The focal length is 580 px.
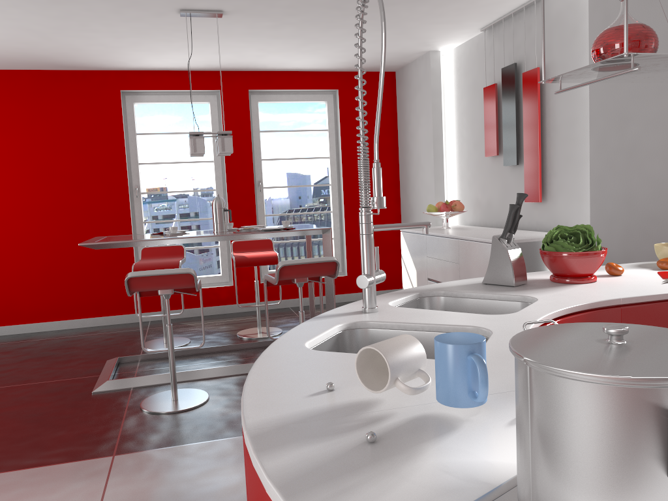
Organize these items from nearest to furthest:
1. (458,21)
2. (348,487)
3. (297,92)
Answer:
(348,487), (458,21), (297,92)

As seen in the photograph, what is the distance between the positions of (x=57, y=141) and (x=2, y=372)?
2.44m

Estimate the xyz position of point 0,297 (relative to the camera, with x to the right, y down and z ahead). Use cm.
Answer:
(-332, 46, 576)

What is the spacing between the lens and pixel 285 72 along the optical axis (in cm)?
630

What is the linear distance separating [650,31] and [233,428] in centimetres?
263

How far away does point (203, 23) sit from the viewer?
4.46 metres

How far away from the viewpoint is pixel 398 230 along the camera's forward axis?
22.2 feet

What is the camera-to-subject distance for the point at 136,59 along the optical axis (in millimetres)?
5480

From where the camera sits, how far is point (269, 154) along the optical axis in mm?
6447

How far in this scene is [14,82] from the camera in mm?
5641

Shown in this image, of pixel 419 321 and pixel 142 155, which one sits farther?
pixel 142 155

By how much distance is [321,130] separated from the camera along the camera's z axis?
21.6 feet

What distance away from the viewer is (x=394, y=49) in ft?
18.3

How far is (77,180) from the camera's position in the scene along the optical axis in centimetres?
586

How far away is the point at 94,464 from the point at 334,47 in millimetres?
4097

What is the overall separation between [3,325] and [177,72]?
3.10m

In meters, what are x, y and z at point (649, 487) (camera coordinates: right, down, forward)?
(0.25, 0.19, 0.46)

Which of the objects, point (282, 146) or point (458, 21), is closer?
point (458, 21)

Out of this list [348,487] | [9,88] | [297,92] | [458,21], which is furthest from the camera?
[297,92]

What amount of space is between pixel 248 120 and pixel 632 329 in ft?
19.6

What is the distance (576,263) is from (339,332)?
94cm

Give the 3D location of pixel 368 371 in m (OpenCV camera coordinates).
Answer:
(0.06, 0.21, 1.01)

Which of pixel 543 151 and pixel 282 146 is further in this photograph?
pixel 282 146
